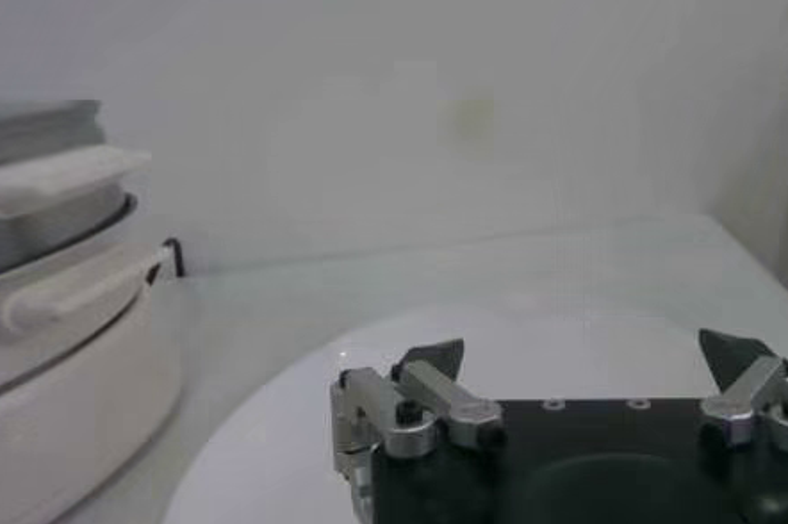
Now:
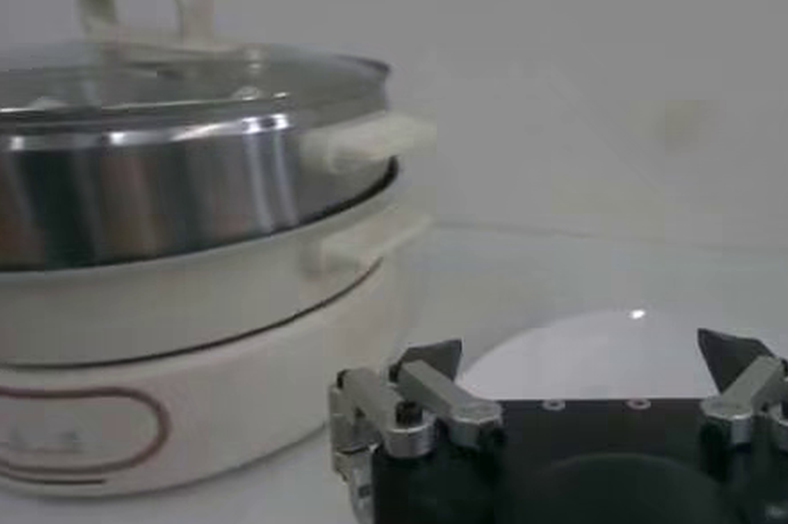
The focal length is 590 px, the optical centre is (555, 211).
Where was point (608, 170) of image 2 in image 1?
[411, 177]
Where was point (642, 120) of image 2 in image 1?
[433, 121]
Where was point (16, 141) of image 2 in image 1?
out of view
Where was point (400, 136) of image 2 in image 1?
[93, 167]
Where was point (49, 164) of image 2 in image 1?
out of view
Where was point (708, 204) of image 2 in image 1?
[516, 192]
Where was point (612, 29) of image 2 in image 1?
[382, 36]
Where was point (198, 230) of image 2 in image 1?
out of view
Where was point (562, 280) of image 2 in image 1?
[374, 295]
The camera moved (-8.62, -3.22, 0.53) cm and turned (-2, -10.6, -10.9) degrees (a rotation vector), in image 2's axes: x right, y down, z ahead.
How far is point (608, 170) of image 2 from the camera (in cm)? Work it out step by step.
In image 1: (411, 177)
Lens distortion: small
Corrected for the turn = (411, 177) rotated by (2, 10.6, 10.9) degrees = (533, 142)
Disparity in x = 533 - 608 = -75 px
Pixels from centre = 533 - 555 = -22 px
Depth = (focal length * move right - pixels from centre * move ahead) / disparity = (590 * (-8.62) - (-22) * 0.53) / (-75) = (-5085.8 - (-11.66)) / (-75) = -5074.14 / (-75) = 67.7 cm
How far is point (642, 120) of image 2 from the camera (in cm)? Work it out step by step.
In image 1: (433, 121)
Lens distortion: small
Corrected for the turn = (433, 121) rotated by (2, 10.6, 10.9) degrees = (564, 91)
Disparity in x = 564 - 642 = -78 px
Pixels from centre = 564 - 555 = 9 px
Depth = (focal length * move right - pixels from centre * move ahead) / disparity = (590 * (-8.62) - 9 * 0.53) / (-78) = (-5085.8 - 4.77) / (-78) = -5090.57 / (-78) = 65.3 cm
